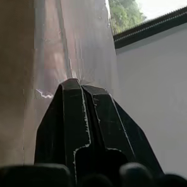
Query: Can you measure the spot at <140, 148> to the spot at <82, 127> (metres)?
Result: ~0.016 metres
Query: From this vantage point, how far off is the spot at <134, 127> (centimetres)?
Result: ~7.3 centimetres
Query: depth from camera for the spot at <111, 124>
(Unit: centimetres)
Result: ~7.2 centimetres
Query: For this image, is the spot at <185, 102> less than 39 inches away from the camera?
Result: yep
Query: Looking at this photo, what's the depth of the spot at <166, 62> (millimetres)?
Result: ~677 millimetres
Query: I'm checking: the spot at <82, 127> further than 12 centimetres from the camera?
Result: nope
